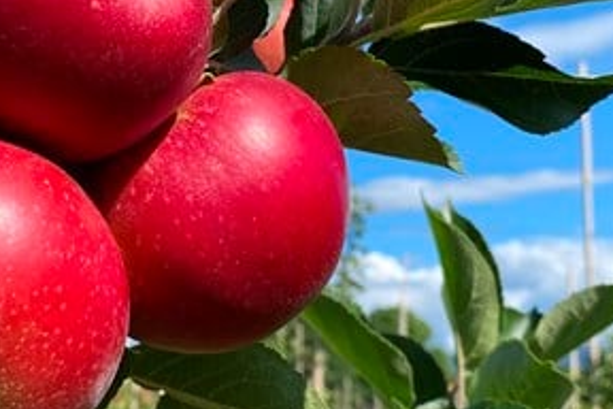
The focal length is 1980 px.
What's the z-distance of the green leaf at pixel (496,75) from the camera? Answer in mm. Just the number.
530
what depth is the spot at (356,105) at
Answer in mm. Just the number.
504
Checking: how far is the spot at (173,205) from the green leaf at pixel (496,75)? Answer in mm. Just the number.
129
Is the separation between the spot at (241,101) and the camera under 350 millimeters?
Nope.
